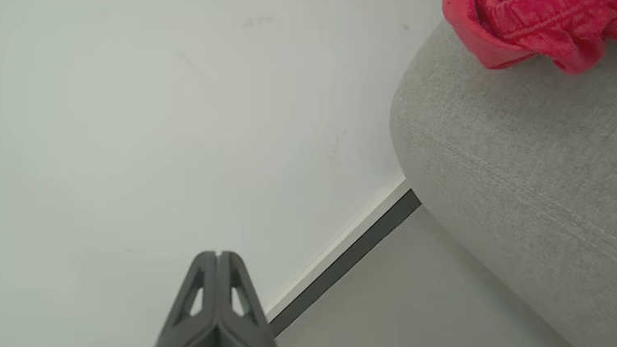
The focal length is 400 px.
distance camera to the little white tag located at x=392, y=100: not in the image
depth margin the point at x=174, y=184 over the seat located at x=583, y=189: 15.8 inches
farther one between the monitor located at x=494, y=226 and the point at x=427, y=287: no monitor in this image
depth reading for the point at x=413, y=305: 25.5 inches
